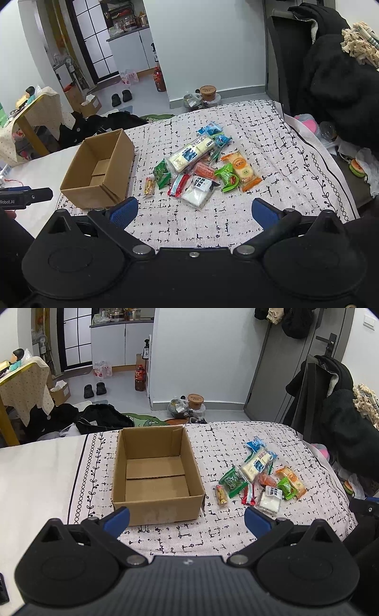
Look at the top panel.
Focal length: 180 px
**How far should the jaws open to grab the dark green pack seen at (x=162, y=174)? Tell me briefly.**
38mm or so.

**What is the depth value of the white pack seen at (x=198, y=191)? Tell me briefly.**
It's 370mm away.

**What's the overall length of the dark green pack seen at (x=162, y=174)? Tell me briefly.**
I make the dark green pack seen at (x=162, y=174) about 53mm.

